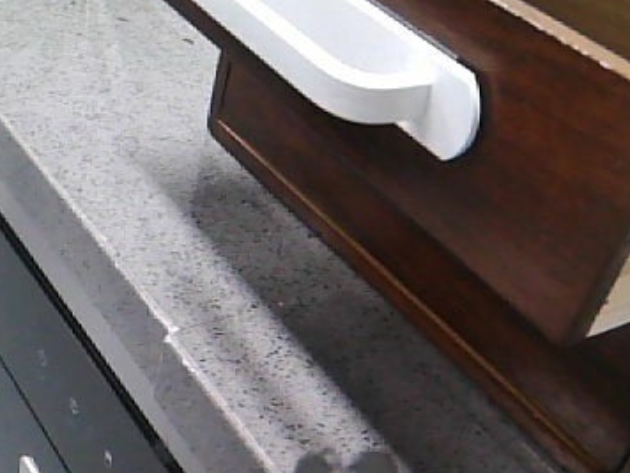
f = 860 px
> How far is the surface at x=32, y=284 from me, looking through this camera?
Around 56.0 centimeters.
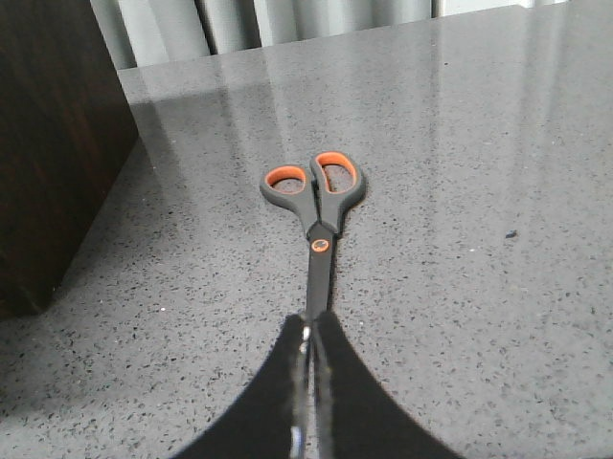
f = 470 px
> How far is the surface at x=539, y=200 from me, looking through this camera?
Around 31.7 centimeters.
